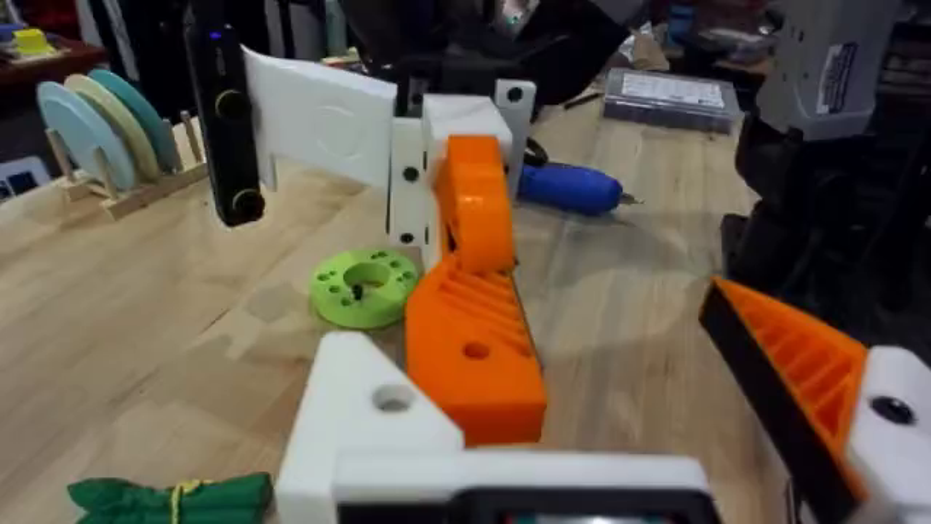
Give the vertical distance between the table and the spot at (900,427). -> 18.4cm
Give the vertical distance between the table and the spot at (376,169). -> 16.2cm
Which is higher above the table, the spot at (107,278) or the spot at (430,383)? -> the spot at (430,383)
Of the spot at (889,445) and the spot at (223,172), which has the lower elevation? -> the spot at (223,172)
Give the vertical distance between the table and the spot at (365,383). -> 20.3cm
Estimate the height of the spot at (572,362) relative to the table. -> 0.0cm
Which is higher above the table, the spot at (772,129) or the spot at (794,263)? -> the spot at (772,129)
